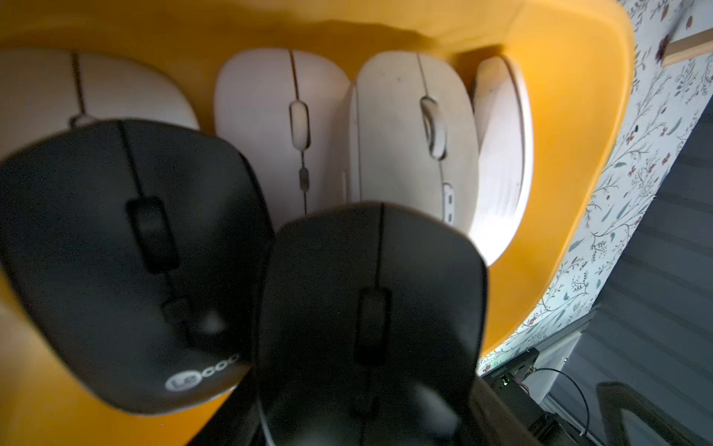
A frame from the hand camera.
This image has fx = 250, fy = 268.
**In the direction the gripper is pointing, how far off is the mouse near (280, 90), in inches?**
approx. 1.3 inches

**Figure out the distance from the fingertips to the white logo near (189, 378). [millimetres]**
approx. 54 millimetres

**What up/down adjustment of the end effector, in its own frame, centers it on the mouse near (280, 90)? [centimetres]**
8.7 centimetres up

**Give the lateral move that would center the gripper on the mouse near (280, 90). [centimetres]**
2.6 centimetres left

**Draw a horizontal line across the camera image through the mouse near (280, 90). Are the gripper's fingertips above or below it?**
below

